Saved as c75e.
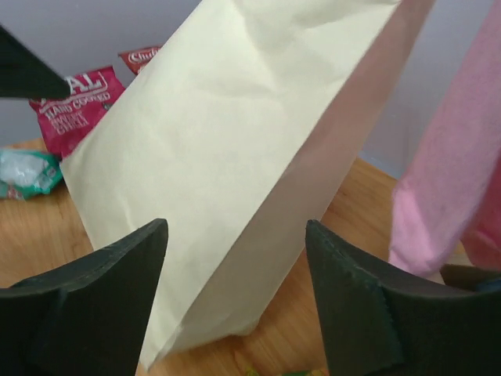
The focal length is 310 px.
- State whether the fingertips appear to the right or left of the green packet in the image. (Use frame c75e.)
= right
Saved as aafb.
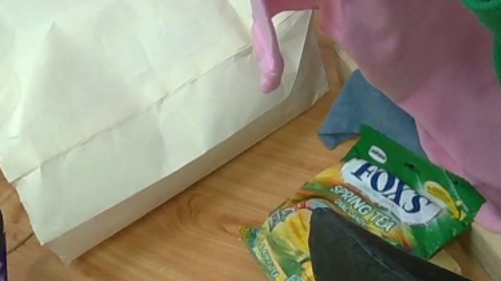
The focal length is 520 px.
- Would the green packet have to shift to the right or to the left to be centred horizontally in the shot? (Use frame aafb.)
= left
